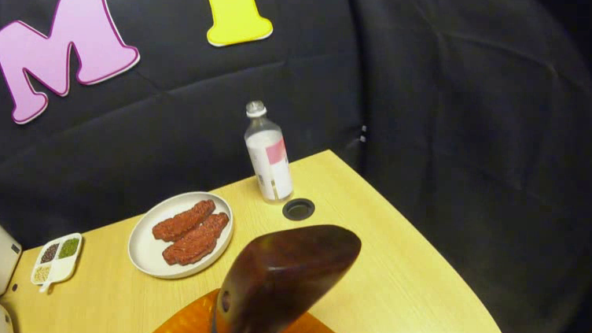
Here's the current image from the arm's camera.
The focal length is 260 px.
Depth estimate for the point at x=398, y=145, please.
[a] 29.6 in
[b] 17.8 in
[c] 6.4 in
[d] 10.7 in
a
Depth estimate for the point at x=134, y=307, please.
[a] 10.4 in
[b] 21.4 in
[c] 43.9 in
a
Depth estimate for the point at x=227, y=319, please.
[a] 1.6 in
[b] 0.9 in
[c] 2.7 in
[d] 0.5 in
c
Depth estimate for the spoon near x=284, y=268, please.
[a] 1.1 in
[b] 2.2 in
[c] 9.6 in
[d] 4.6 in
b
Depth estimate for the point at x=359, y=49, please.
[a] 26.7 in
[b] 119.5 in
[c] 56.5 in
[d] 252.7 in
a
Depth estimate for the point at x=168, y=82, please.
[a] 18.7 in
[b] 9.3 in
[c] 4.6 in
a
